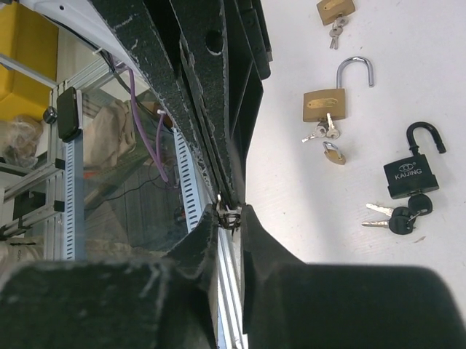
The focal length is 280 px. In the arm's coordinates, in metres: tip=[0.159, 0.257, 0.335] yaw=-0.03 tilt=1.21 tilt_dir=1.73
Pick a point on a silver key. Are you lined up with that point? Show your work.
Silver key: at (332, 134)
Where the gripper would land if it went straight down: (328, 242)
Offset right in the image ≈ 0.021 m
Offset up in the image ≈ 0.170 m
Image right, in the arm's axes = (cos(yaw), sin(yaw)) = (cos(-0.03), sin(-0.03)) = (1.000, -0.030)
Image up, in the arm's axes = (-sin(yaw), cos(yaw)) = (0.030, 1.000)
Move = offset right * image right + offset up * image up = 0.021 * (1.000, -0.030) + 0.170 * (0.030, 1.000) = (0.026, 0.169) m
New position = tip + move = (0.159, 0.257) + (0.026, 0.169) = (0.185, 0.426) m
Distance to move = sqrt(0.026^2 + 0.169^2) = 0.171 m
Lined up (within 0.02 m)? 0.171 >= 0.02, so no
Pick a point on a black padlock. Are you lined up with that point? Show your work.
Black padlock: at (410, 177)
Where the gripper would land if it went straight down: (328, 242)
Offset right in the image ≈ 0.116 m
Offset up in the image ≈ 0.079 m
Image right, in the arm's axes = (cos(yaw), sin(yaw)) = (cos(-0.03), sin(-0.03)) = (1.000, -0.030)
Image up, in the arm's axes = (-sin(yaw), cos(yaw)) = (0.030, 1.000)
Move = offset right * image right + offset up * image up = 0.116 * (1.000, -0.030) + 0.079 * (0.030, 1.000) = (0.118, 0.076) m
New position = tip + move = (0.159, 0.257) + (0.118, 0.076) = (0.277, 0.333) m
Distance to move = sqrt(0.118^2 + 0.076^2) = 0.140 m
Lined up (within 0.02 m)? 0.140 >= 0.02, so no
